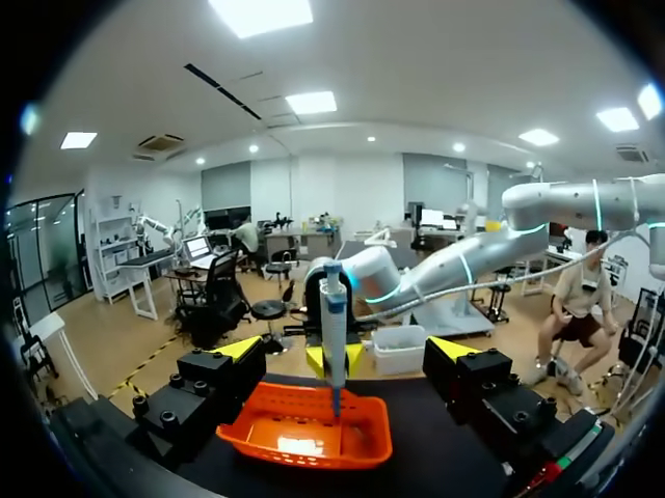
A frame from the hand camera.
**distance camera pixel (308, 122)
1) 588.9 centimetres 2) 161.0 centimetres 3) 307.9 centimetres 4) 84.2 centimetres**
3) 307.9 centimetres

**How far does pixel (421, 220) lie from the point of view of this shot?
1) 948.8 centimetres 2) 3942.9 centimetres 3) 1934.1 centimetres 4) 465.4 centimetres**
4) 465.4 centimetres

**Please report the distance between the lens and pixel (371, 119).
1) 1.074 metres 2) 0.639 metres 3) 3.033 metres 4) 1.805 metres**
3) 3.033 metres

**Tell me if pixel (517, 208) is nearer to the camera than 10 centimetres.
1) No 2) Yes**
1) No

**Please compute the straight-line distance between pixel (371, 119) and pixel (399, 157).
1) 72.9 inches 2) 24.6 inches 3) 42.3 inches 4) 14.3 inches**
1) 72.9 inches

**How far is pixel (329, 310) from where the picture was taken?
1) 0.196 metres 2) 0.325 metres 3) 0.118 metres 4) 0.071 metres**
1) 0.196 metres

